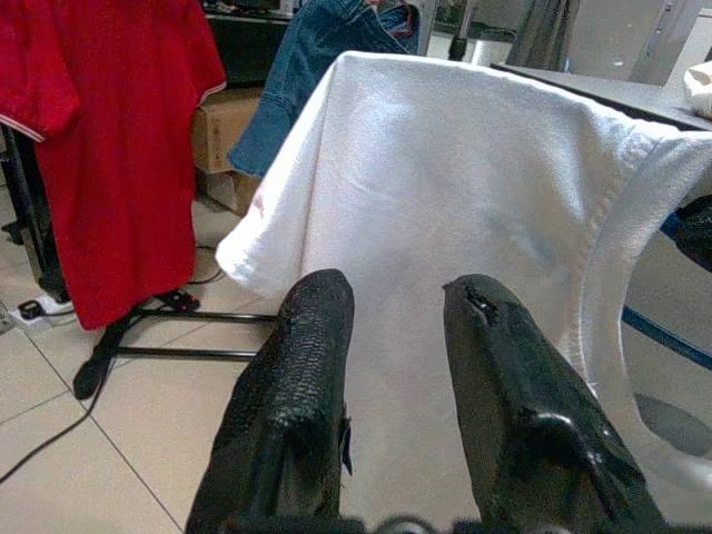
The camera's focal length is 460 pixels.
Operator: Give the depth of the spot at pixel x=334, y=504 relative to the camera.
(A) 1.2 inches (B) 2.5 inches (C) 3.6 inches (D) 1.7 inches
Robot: B
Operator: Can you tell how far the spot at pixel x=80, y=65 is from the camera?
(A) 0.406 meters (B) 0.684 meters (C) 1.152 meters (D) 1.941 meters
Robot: B
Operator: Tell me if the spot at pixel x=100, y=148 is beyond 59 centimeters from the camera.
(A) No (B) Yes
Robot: B
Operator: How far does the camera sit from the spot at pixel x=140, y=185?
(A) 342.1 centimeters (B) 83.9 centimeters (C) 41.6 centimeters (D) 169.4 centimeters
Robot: B
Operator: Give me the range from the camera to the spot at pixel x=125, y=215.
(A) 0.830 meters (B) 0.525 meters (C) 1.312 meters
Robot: A
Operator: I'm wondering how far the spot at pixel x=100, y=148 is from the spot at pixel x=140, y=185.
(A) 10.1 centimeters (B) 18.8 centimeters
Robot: A
